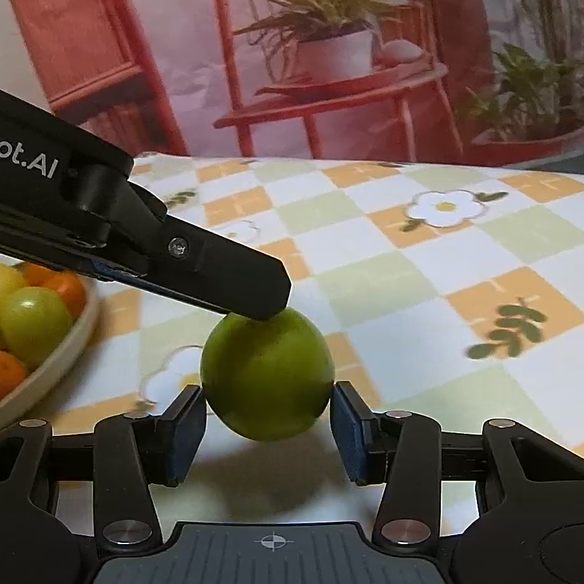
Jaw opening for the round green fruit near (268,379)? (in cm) 4.0cm
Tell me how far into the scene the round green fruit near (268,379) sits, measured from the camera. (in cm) 12.7cm
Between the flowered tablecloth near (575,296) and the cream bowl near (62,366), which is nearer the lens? the flowered tablecloth
